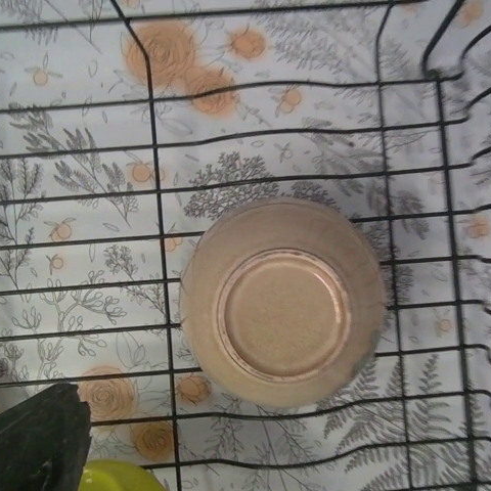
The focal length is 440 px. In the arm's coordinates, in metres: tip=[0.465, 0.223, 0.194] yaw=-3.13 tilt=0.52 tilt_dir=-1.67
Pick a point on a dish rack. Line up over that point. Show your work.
Dish rack: at (472, 449)
Where the gripper would land: (281, 342)
Offset right in the picture ≈ 0.123 m
Offset up in the picture ≈ -0.080 m
Picture right, in the arm's axes = (cos(yaw), sin(yaw)) = (cos(-3.13), sin(-3.13)) = (-1.000, -0.012)
Picture up, in the arm's axes = (-sin(yaw), cos(yaw)) = (0.012, -1.000)
Move = offset right × picture right + offset up × picture up = 0.123 × (-1.000, -0.012) + (-0.080) × (0.012, -1.000) = (-0.124, 0.079) m
Goal = tip + move = (0.465, 0.223) + (-0.124, 0.079) = (0.341, 0.302) m
Distance to move = √((-0.124)² + 0.079²) = 0.147 m
Lined up to begin with (within 0.02 m)? 0.147 ≥ 0.02, so no
